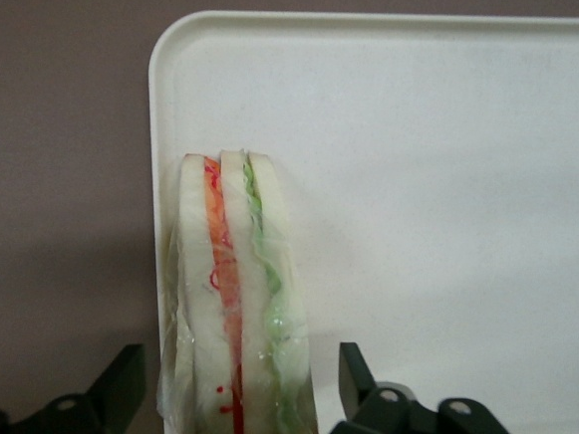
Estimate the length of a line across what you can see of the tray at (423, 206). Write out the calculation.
Physical size ≈ 21.9 cm
Opposite edges: (380, 15), (380, 378)
Apparent size = 378 - 15 = 363 px
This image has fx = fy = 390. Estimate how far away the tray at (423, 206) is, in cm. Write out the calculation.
Depth = focal length · physical size / apparent size = 390 · 21.9 / 363 = 23.5 cm
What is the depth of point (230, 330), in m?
0.148
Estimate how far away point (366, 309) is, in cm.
23.3
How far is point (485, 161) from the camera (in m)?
0.241
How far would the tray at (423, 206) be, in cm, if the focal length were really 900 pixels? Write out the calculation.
Depth = focal length · physical size / apparent size = 900 · 21.9 / 363 = 54.3 cm
